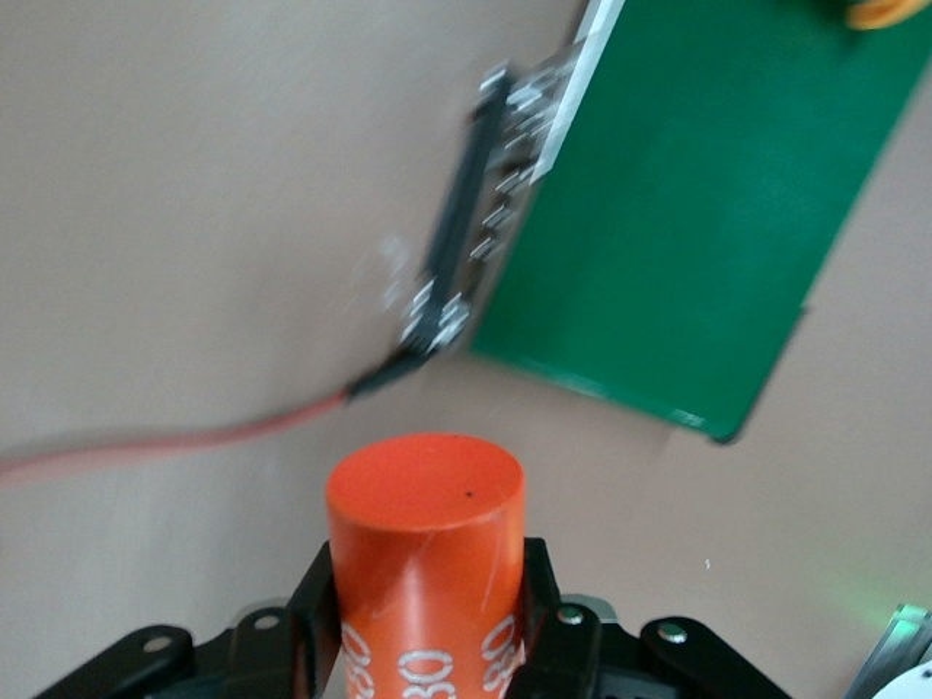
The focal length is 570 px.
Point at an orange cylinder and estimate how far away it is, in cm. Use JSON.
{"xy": [425, 508], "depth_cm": 11.8}
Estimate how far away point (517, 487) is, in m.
0.125
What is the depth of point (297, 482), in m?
0.310
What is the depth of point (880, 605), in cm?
45.6
